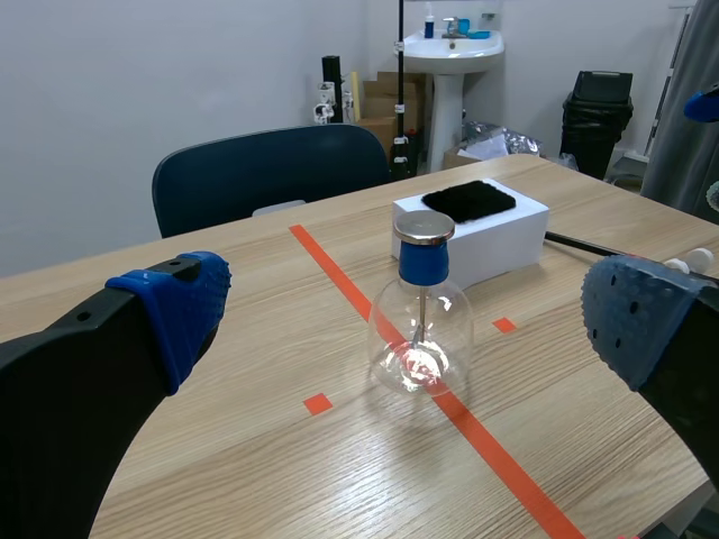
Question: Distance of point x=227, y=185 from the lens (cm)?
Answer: It's 78.1 centimeters away.

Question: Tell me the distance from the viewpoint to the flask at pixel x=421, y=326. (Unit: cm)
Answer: The flask at pixel x=421, y=326 sits about 35.6 centimeters away.

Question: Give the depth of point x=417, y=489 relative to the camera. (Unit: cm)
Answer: 32.6 centimeters, roughly.

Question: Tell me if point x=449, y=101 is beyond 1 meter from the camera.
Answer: Yes

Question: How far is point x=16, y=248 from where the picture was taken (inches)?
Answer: Depth: 43.3 inches.

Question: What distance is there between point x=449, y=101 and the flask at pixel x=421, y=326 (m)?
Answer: They're about 2.381 meters apart.

